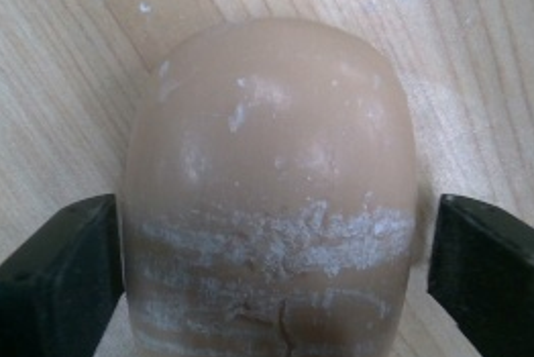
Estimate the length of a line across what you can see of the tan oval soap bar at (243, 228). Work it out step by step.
Physical span ~ 5.2 cm
Edges: (118, 216), (412, 246)
Apparent span = sqrt((412 - 118)**2 + (246 - 216)**2) = 296 px
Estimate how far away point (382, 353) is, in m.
0.081
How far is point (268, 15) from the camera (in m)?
0.092
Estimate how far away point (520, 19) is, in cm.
9.2
